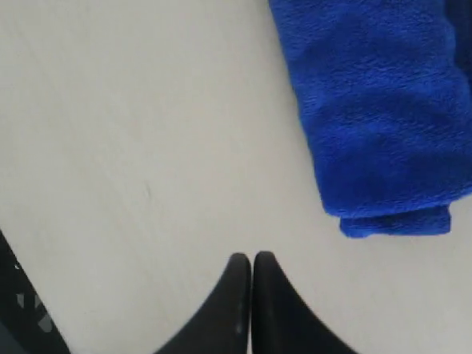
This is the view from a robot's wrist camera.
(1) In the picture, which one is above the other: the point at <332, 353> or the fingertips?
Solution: The fingertips.
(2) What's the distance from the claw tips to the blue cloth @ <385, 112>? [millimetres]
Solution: 89 mm.
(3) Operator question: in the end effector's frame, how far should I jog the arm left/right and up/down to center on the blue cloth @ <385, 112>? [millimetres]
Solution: 55 mm to the right / 40 mm up.
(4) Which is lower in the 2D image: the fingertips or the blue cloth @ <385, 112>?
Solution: The fingertips.
